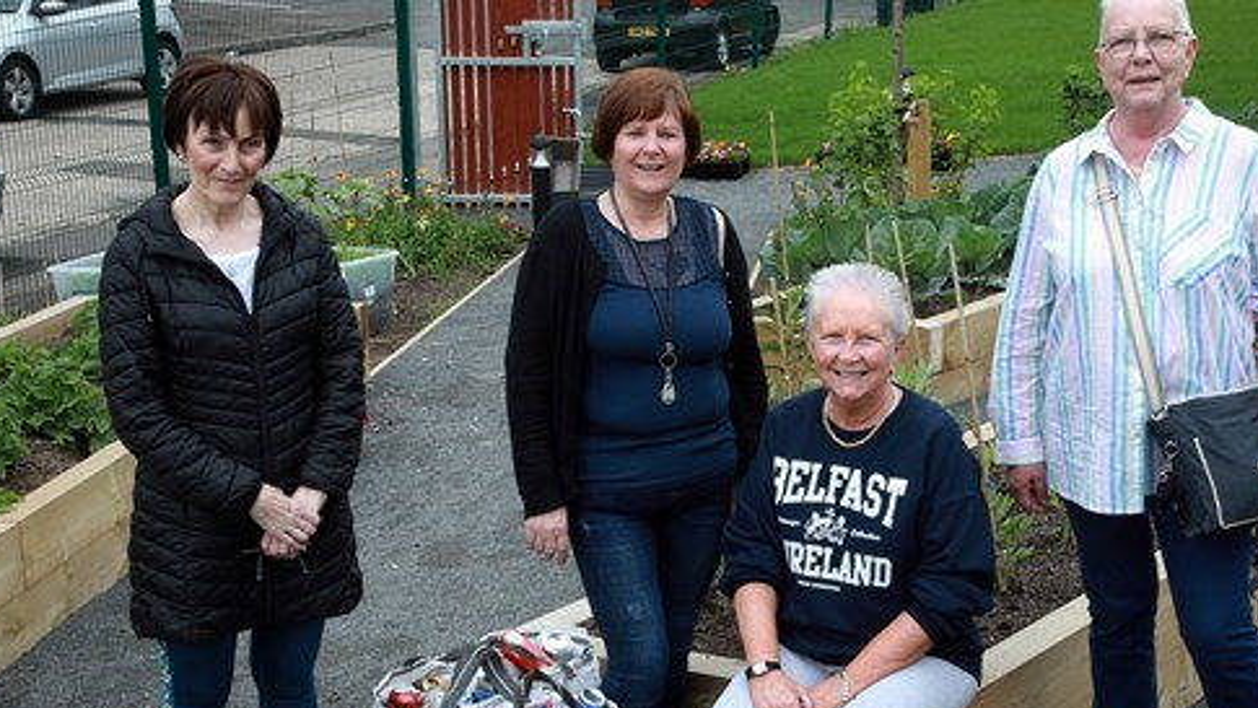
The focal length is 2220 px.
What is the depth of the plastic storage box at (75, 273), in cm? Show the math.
Edge pixels: (46, 271), (104, 255)
Physical size ≈ 25.3 cm
Size in the image = √((104 - 46)² + (271 - 255)²) = 60 px
Depth = focal length · physical size / size in the image = 2220 · 25.3 / 60 = 936.1 cm
